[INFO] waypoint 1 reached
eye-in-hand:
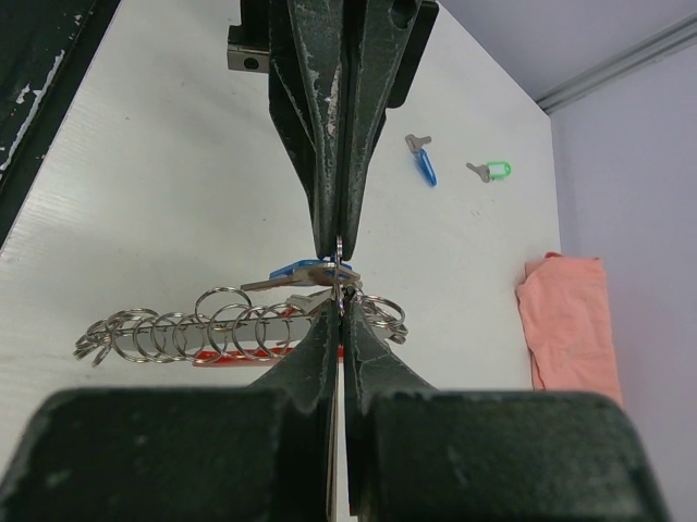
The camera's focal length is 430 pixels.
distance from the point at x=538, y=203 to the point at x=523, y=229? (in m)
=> 0.089
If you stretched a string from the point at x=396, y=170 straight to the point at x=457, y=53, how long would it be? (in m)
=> 0.287
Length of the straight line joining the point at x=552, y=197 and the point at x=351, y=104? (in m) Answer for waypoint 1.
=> 0.714
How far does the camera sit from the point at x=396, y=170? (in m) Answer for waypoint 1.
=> 0.480
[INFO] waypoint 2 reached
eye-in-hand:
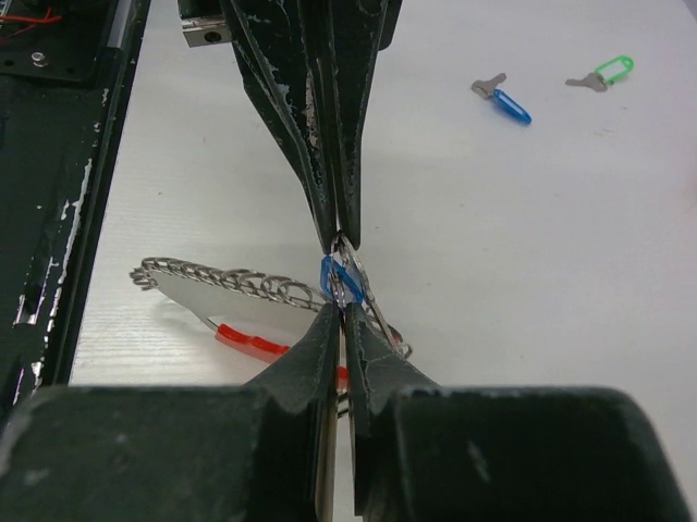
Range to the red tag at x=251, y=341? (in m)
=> 0.254
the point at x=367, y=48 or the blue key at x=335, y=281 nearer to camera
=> point at x=367, y=48
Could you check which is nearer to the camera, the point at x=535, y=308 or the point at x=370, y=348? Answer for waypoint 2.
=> point at x=370, y=348
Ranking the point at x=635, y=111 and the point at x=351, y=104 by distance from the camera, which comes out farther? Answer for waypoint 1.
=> point at x=635, y=111
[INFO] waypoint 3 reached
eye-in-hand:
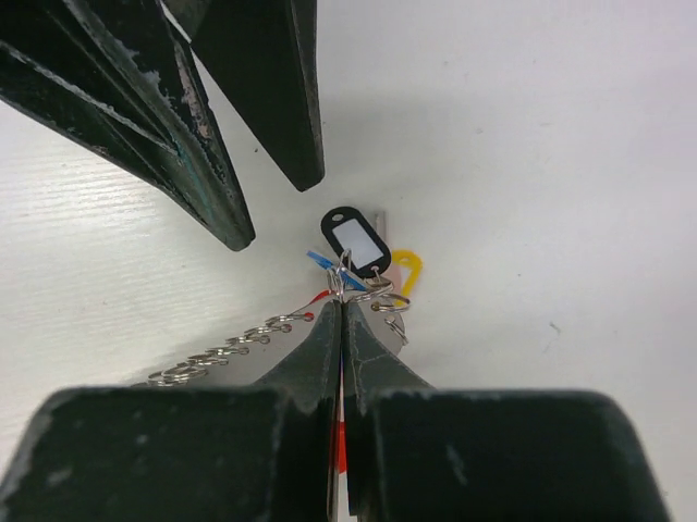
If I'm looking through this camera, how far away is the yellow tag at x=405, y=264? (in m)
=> 0.231
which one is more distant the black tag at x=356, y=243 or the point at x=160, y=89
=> black tag at x=356, y=243
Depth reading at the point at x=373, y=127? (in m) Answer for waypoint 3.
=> 0.231
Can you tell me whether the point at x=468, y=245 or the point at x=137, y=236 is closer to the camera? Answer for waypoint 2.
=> point at x=137, y=236
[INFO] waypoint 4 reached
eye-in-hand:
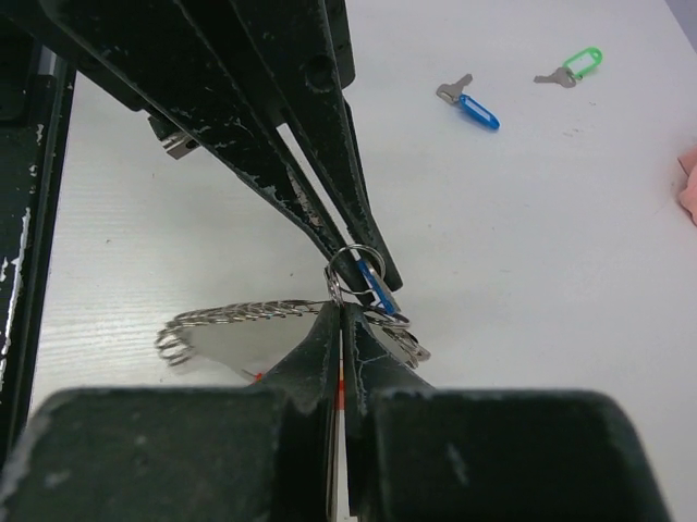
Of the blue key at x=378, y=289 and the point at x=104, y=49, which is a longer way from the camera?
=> blue key at x=378, y=289
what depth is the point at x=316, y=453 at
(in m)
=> 0.051
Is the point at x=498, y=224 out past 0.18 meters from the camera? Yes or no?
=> yes
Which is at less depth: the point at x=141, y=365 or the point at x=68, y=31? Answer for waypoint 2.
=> point at x=141, y=365
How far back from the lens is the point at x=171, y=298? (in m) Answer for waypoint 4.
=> 0.274
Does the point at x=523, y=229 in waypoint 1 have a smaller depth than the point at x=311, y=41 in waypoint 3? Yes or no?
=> no
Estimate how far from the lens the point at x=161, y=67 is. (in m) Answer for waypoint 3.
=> 0.082
